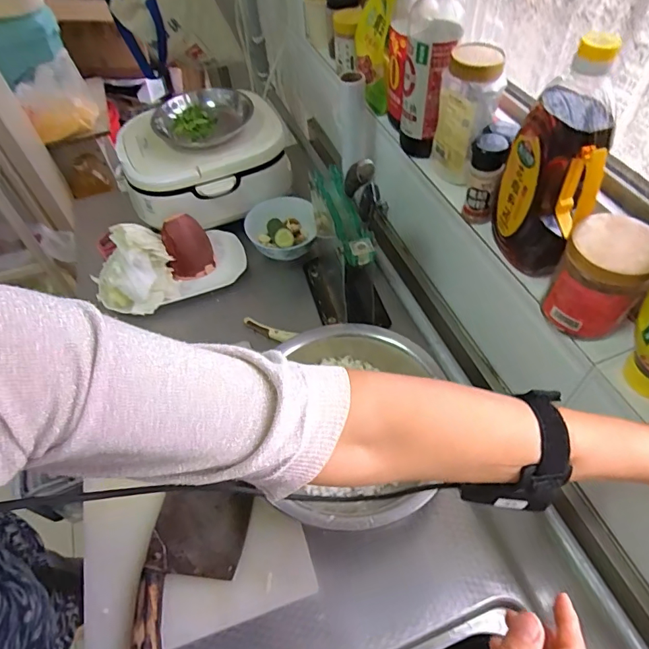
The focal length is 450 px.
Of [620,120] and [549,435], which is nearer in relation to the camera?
[549,435]

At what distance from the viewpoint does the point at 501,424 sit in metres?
0.289

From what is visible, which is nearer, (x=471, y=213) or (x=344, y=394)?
(x=344, y=394)

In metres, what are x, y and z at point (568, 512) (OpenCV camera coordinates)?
(0.351, 0.270, 0.633)

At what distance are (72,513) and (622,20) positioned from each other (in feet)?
3.628

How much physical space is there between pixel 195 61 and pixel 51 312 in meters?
2.310

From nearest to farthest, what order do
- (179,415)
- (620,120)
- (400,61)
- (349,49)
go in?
(179,415) → (620,120) → (400,61) → (349,49)

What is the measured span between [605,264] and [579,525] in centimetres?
40.5

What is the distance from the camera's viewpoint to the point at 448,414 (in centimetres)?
28.5

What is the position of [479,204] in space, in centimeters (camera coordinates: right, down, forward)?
(21.5, -16.5, 63.0)

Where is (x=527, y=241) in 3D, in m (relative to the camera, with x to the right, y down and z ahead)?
(0.243, -0.099, 0.540)

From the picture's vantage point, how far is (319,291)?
3.066 feet

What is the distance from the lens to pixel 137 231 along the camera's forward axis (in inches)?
36.64

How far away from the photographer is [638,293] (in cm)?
44.2

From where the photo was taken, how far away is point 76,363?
0.709 feet

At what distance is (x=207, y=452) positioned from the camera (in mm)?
244

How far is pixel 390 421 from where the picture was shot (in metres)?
0.279

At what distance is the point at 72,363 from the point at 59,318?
0.081ft

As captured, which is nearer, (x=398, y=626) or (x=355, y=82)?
(x=398, y=626)

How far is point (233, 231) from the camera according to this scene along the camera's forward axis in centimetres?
106.9

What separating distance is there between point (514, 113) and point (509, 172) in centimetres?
18.4

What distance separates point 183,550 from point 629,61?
78.0 centimetres

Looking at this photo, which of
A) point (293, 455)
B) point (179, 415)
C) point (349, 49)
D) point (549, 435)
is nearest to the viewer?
point (179, 415)
